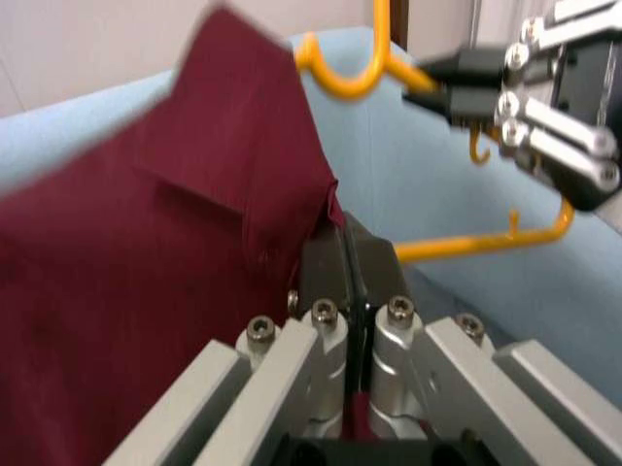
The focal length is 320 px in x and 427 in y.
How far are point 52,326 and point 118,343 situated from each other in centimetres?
2.6

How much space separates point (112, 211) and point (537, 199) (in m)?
0.528

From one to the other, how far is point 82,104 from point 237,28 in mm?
443

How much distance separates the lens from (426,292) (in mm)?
635

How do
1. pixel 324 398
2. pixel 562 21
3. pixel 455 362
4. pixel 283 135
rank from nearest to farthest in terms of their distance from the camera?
1. pixel 455 362
2. pixel 324 398
3. pixel 283 135
4. pixel 562 21

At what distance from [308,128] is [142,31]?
1.833ft

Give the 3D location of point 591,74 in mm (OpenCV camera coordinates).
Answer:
(149, -63, 166)

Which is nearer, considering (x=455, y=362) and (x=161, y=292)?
(x=455, y=362)

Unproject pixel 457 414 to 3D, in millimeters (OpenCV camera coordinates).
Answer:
(33, 30, 69)

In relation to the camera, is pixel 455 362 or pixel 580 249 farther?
pixel 580 249

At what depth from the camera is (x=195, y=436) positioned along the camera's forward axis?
0.064 m

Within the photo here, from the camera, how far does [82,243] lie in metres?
0.132

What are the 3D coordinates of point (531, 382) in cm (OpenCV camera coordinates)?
(5.0, 2.5, 7.0)

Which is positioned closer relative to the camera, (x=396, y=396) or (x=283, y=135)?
(x=396, y=396)

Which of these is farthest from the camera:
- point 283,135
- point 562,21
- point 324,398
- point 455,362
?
point 562,21

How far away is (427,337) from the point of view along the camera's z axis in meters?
0.076

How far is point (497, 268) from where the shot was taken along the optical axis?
527 millimetres

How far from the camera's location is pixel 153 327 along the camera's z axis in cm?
14.1

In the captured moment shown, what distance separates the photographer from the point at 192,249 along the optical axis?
14.1cm

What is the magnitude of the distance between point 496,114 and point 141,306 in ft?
0.706

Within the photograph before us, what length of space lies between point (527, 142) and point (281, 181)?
0.481 feet

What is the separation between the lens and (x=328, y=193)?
13.9 cm

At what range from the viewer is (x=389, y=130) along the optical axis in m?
0.644
